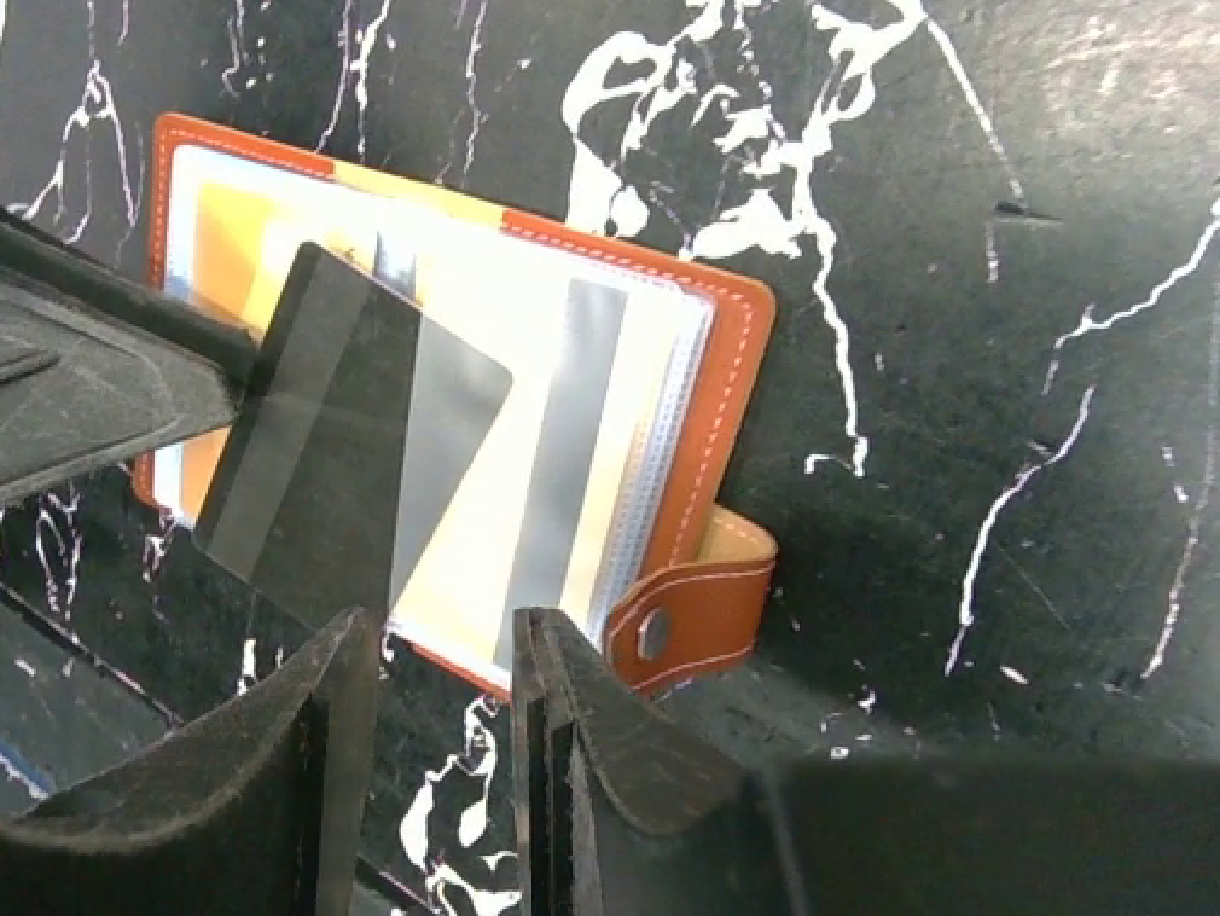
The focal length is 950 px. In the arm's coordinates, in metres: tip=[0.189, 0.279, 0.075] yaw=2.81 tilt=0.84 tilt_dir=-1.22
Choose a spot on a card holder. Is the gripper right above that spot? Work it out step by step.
Card holder: pixel (689, 617)
Where the gripper would land: (593, 547)
Offset right in the image ≈ 0.027 m
Offset up in the image ≈ -0.004 m
Image right, in the arm's axes = (cos(yaw), sin(yaw)) = (cos(2.81), sin(2.81)) = (-0.946, 0.326)
Image up, in the arm's axes = (-sin(yaw), cos(yaw)) = (-0.326, -0.946)
Move = offset right · image right + offset up · image up = 0.027 · (-0.946, 0.326) + (-0.004) · (-0.326, -0.946) = (-0.024, 0.013) m
New position = tip + move = (0.189, 0.279) + (-0.024, 0.013) = (0.165, 0.292) m
Length of the move = √((-0.024)² + 0.013²) = 0.027 m
Lined up (within 0.02 m)? 0.027 ≥ 0.02, so no
